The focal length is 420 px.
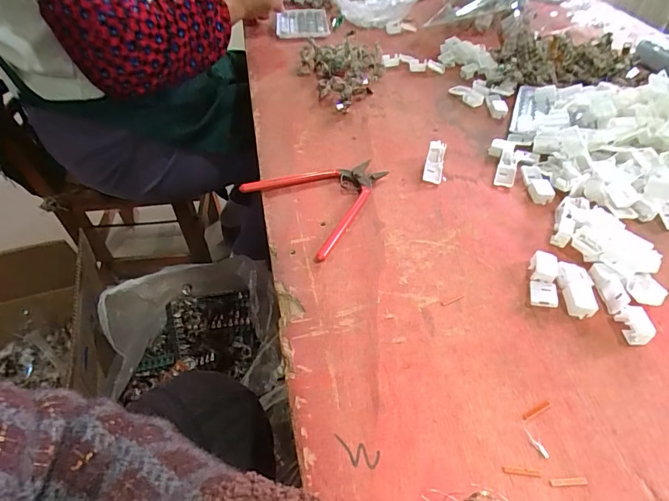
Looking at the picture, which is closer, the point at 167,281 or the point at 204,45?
the point at 204,45

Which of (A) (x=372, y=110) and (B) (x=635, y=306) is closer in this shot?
(B) (x=635, y=306)

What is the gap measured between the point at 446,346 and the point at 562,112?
1.253 feet

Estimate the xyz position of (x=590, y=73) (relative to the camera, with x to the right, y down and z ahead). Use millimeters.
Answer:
(376, -261, 622)

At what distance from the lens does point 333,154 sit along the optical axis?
1.649 feet

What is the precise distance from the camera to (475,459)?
263mm

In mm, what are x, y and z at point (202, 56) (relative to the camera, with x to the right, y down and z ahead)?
(-205, -302, 658)

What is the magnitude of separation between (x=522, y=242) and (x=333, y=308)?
19.4 cm

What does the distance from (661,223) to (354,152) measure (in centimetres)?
32.0

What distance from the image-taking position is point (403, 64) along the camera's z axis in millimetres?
695

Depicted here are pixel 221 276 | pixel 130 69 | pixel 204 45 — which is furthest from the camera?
pixel 221 276

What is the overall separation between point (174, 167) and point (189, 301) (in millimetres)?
249

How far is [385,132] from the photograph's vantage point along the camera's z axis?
54.4 cm

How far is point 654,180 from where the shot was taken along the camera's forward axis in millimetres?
423

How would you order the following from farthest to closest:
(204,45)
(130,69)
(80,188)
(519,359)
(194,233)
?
(194,233) > (80,188) > (204,45) > (130,69) > (519,359)

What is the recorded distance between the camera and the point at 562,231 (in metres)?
0.383

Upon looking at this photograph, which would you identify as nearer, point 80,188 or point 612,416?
point 612,416

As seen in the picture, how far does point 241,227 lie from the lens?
45.15 inches

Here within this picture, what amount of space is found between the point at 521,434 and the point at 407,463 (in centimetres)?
7.7

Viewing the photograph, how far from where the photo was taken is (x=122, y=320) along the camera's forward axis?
69.9 centimetres

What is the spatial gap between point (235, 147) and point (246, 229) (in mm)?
347

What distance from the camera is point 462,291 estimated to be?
14.04 inches

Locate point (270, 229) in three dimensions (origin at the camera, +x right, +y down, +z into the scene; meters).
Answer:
(-0.063, -0.021, 0.417)
